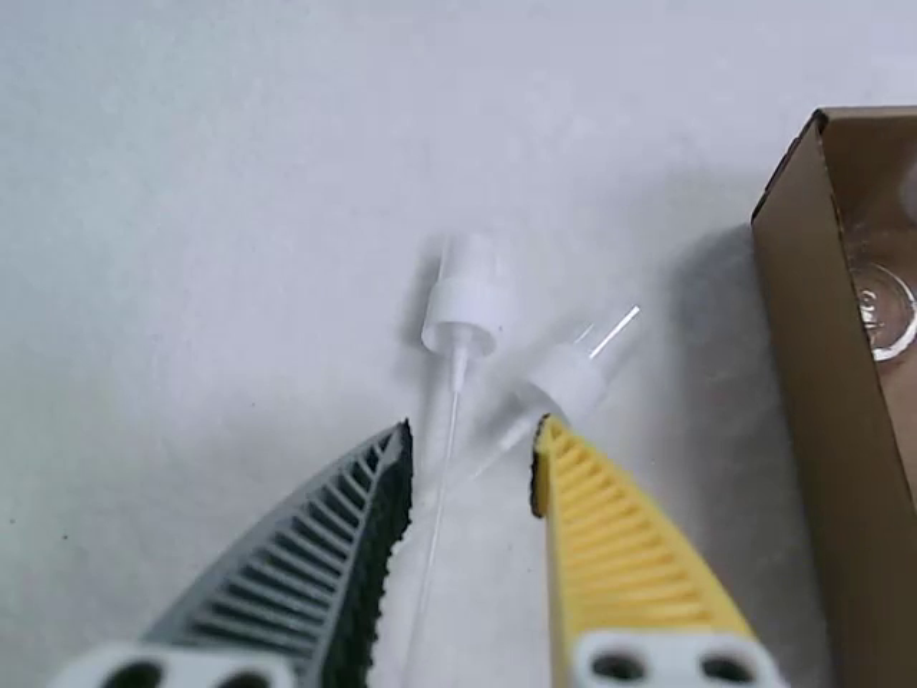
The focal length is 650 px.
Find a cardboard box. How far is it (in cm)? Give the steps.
Pixel: (833, 215)
Edge pixels: (834, 109), (834, 657)
Apparent size = 657 - 109 = 548 px
Actual size: about 15.9 cm
Distance = focal length * actual size / apparent size = 650 * 15.9 / 548 = 18.9 cm
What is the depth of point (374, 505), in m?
0.111
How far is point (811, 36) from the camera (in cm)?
27.1
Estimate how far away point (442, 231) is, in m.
0.249
